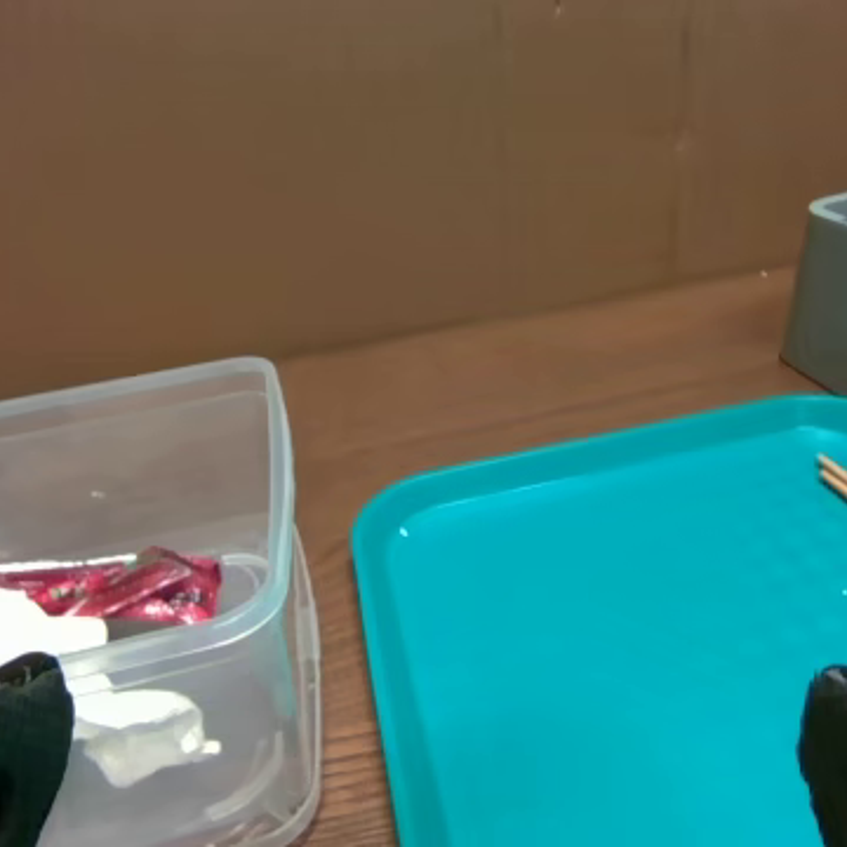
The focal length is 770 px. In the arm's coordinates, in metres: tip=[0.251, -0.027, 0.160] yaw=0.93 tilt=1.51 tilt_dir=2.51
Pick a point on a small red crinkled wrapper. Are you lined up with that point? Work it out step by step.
Small red crinkled wrapper: at (163, 587)
Going straight down, the gripper lands: below the picture
Error right in the picture ≈ -0.134 m
Error up in the picture ≈ 0.185 m
Picture right, in the arm's axes = (cos(yaw), sin(yaw)) = (cos(0.93), sin(0.93)) = (0.598, 0.802)
Picture up, in the arm's axes = (-sin(yaw), cos(yaw)) = (-0.802, 0.598)
Move = error right × picture right + error up × picture up = -0.134 × (0.598, 0.802) + 0.185 × (-0.802, 0.598) = (-0.229, 0.003) m
Goal = tip + move = (0.251, -0.027) + (-0.229, 0.003) = (0.022, -0.024) m
Length of the move = √((-0.229)² + 0.003²) = 0.229 m
Lined up (within 0.02 m)? 0.229 ≥ 0.02, so no
